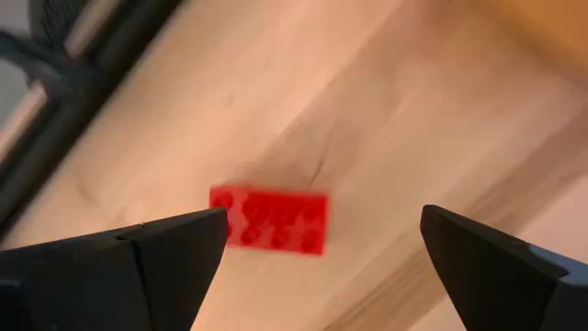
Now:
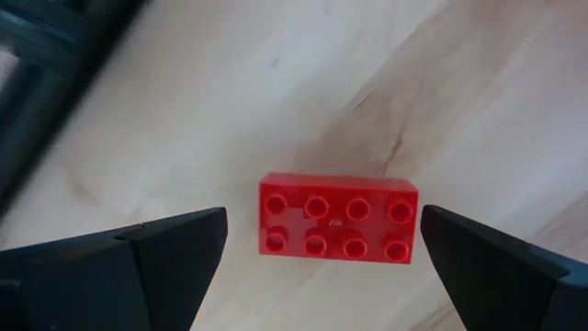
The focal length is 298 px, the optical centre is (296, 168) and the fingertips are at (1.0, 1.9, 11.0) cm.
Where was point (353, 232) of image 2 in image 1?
[285, 229]
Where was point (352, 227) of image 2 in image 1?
[285, 226]
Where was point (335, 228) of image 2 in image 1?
[272, 226]
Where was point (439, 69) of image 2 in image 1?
[349, 111]
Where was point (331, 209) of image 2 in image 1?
[269, 211]
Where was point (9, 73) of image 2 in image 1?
[40, 104]
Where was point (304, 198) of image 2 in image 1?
[248, 202]
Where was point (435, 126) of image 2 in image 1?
[350, 152]
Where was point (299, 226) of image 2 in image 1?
[243, 223]
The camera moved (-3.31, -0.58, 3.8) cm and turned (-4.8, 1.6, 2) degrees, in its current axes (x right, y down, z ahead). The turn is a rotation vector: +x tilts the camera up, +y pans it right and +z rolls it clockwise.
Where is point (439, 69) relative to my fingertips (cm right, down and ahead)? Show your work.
In image 1: (349, 111)
Lens distortion: small
Without the rotation = (349, 111) rotated by (4.8, -1.6, -2) degrees = (339, 83)
Parallax in x = 339 - 439 = -100 px
Pixels from centre = 339 - 296 = 43 px
Depth = (focal length * move right - pixels from centre * move ahead) / parallax = (298 * (-3.31) - 43 * 3.8) / (-100) = (-986.38 - 163.4) / (-100) = -1149.78 / (-100) = 11.5 cm
Right of the camera = (x - centre x) * depth / focal length = (439 - 296) * 11.5 / 298 = 5.5 cm
Down from the camera = (y - centre y) * depth / focal length = (69 - 168) * 11.5 / 298 = -3.8 cm
From the fingertips = (right, down, depth) - fingertips = (5.5, -3.8, 11.5) - (1.0, 1.9, 11.0) = (4.5, -5.7, 0.5) cm
Between the fingers? no
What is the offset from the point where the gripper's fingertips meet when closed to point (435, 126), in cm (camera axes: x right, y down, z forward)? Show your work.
In image 1: (350, 152)
Lens distortion: small
Without the rotation = (350, 152) rotated by (4.8, -1.6, -2) degrees = (341, 125)
Parallax in x = 341 - 435 = -94 px
Pixels from centre = 341 - 296 = 45 px
Depth = (focal length * move right - pixels from centre * move ahead) / parallax = (298 * (-3.31) - 45 * 3.8) / (-94) = (-986.38 - 171) / (-94) = -1157.38 / (-94) = 12.3 cm
Right of the camera = (x - centre x) * depth / focal length = (435 - 296) * 12.3 / 298 = 5.7 cm
Down from the camera = (y - centre y) * depth / focal length = (126 - 168) * 12.3 / 298 = -1.7 cm
From the fingertips = (right, down, depth) - fingertips = (5.7, -1.7, 12.3) - (1.0, 1.9, 11.0) = (4.7, -3.6, 1.3) cm
Between the fingers? no
